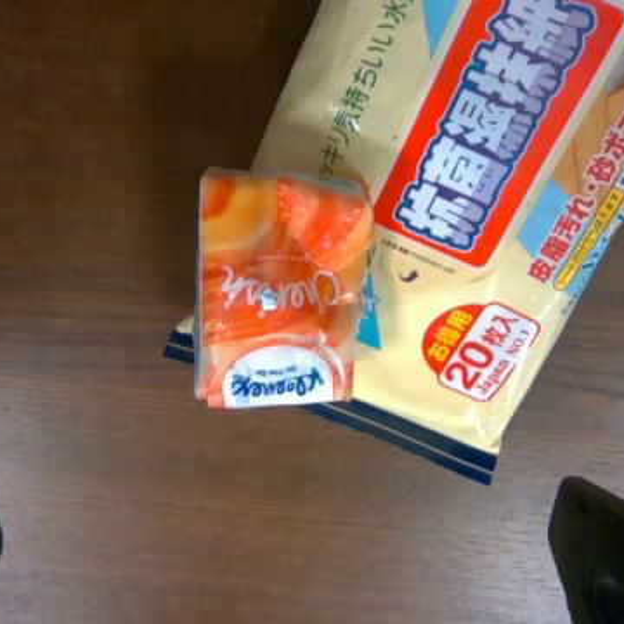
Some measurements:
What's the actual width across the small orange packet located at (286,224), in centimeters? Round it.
5

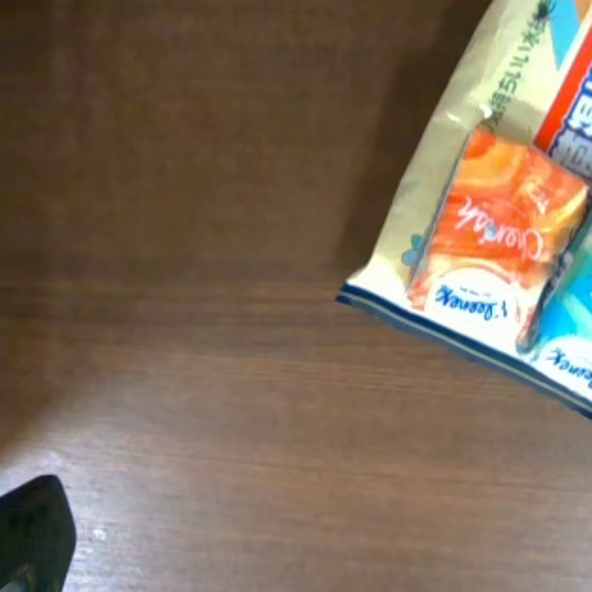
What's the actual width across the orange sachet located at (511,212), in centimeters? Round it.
5

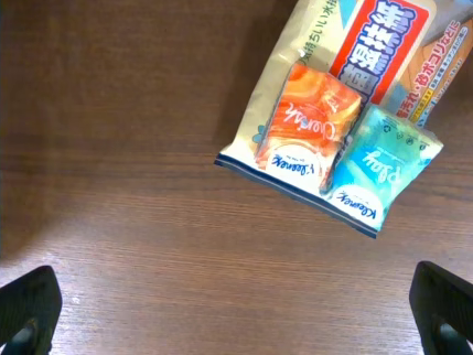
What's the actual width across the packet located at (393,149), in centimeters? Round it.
4

